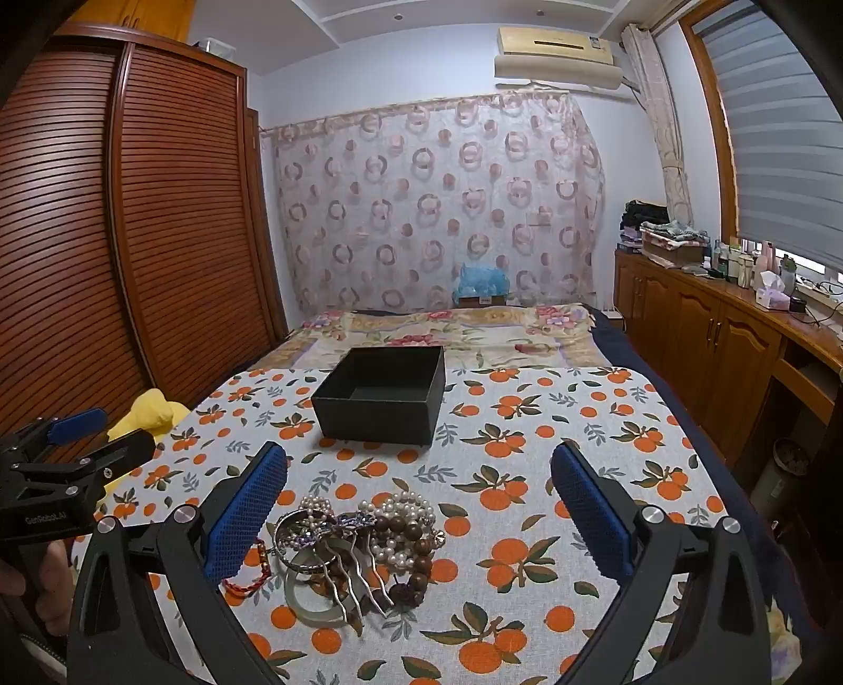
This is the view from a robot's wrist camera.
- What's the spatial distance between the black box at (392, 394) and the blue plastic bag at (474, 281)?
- Approximately 183 cm.
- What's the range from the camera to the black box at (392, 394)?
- Approximately 43 cm.
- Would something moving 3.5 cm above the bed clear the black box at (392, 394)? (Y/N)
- N.
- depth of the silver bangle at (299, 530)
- Approximately 23 cm.
